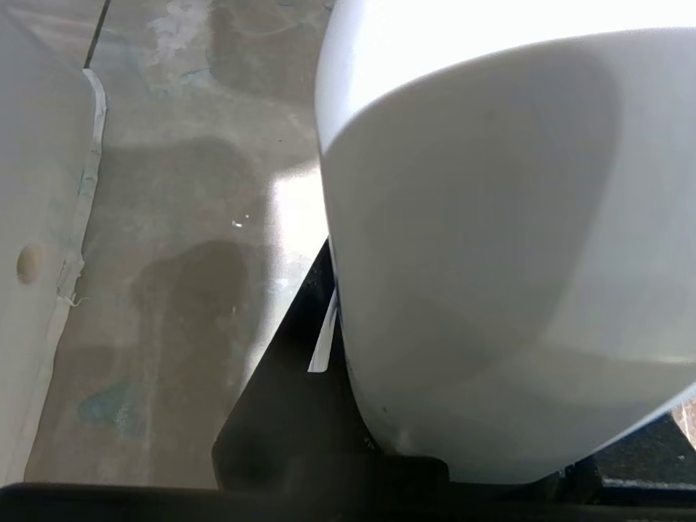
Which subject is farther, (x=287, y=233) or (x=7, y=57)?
(x=287, y=233)

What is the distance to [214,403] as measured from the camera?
24.6 centimetres

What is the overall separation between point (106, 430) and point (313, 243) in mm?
141

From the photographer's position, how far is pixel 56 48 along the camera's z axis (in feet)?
0.957

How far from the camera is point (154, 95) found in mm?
294

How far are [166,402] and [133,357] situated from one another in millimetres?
29

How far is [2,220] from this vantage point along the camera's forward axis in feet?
0.679

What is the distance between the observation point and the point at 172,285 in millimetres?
262

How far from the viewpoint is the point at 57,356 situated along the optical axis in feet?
0.801

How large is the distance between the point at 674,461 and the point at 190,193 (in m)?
0.264

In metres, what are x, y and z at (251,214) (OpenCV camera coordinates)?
(-0.055, -0.027, 0.281)

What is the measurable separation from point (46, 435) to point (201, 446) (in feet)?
0.230

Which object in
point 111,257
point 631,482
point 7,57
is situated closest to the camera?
point 631,482

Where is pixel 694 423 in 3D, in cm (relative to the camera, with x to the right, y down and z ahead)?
(16.7, 7.9, 20.7)

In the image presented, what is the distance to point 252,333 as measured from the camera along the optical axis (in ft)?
0.853

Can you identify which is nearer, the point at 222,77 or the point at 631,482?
the point at 631,482

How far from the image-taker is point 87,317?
0.252 metres
